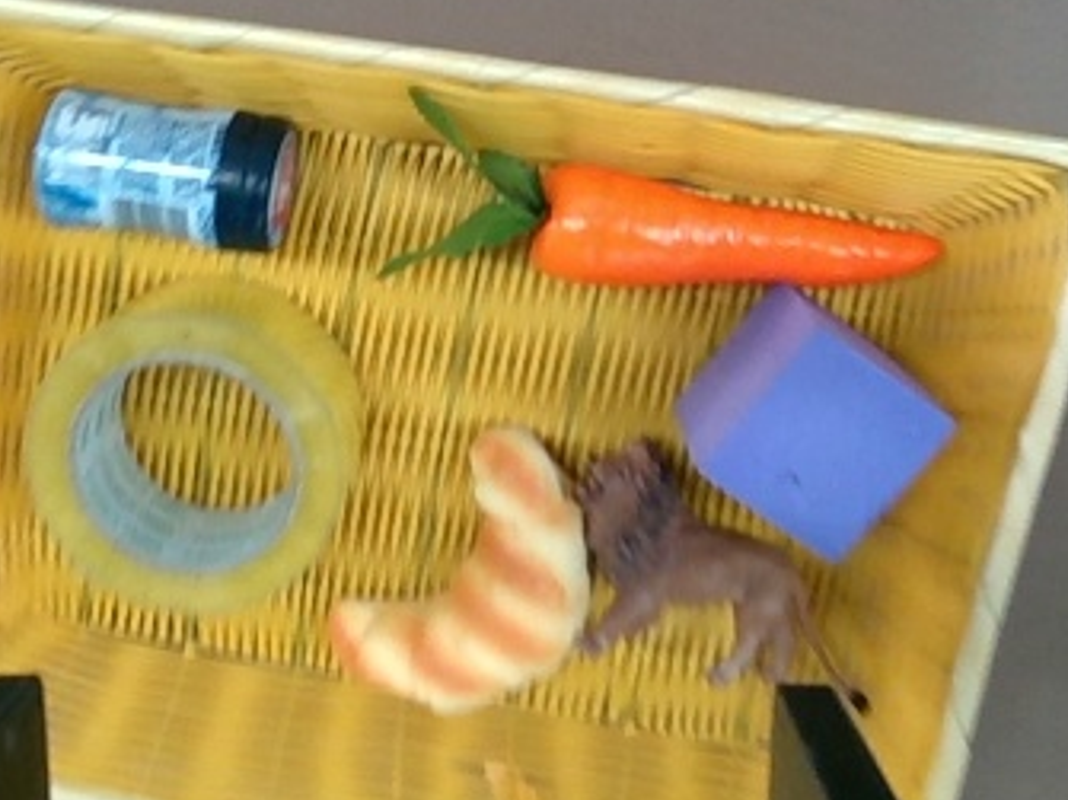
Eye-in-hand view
Any idea how wide the tape is? In millimetres, please. Tell me briefly. The physical width of the tape comes out to 119mm.
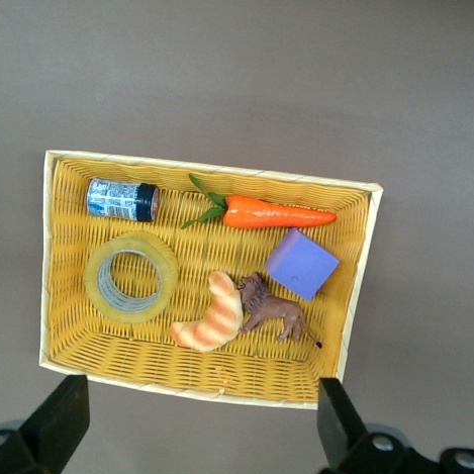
Any idea how wide the brown basket is? In millimetres, please. Tell me briefly. The physical width of the brown basket comes out to 380mm.
